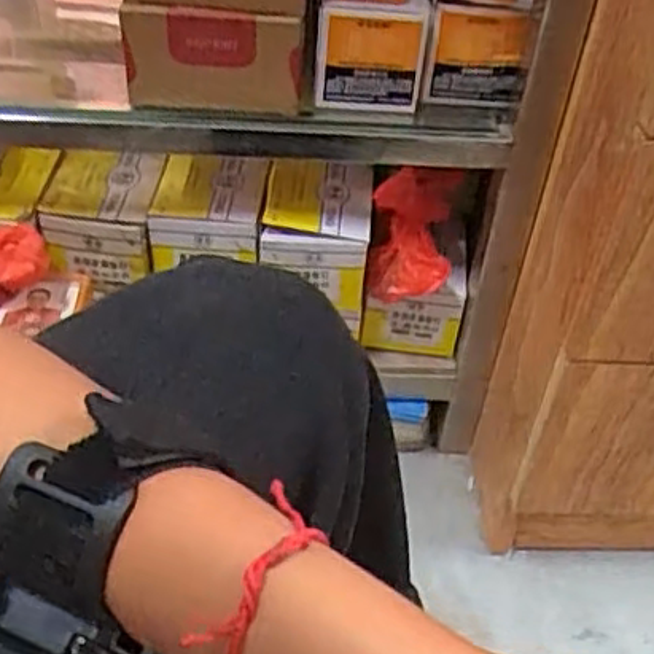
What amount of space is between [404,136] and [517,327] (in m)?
0.180

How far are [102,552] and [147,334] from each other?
0.093 m

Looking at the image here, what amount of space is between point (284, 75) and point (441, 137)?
0.117m

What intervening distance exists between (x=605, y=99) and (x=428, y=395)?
325 mm

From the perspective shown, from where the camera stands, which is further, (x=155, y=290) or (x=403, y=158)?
(x=403, y=158)

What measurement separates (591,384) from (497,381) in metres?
0.146

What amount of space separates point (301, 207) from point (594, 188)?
21.6 cm

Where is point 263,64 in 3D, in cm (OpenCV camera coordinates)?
(-4.0, -16.4, 57.1)

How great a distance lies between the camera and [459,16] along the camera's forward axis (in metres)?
0.584

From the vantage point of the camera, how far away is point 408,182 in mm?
712

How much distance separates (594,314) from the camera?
0.569 m

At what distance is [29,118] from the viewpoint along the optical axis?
59.2cm

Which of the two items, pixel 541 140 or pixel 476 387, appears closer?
pixel 541 140

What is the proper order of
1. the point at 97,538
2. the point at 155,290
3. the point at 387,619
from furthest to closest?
the point at 155,290 > the point at 97,538 > the point at 387,619

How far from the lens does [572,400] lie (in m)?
0.615

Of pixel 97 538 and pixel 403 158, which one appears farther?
pixel 403 158

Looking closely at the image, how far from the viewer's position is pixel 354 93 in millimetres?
606

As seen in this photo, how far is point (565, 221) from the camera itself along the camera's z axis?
590 mm

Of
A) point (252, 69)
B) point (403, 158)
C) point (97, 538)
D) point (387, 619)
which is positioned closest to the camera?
point (387, 619)

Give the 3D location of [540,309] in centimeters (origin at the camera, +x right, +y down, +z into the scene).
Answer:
(15.3, -1.3, 64.8)

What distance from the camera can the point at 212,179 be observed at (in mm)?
689

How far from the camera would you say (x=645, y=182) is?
493 mm

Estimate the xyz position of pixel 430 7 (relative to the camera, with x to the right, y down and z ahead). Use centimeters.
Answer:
(6.7, -20.6, 58.4)
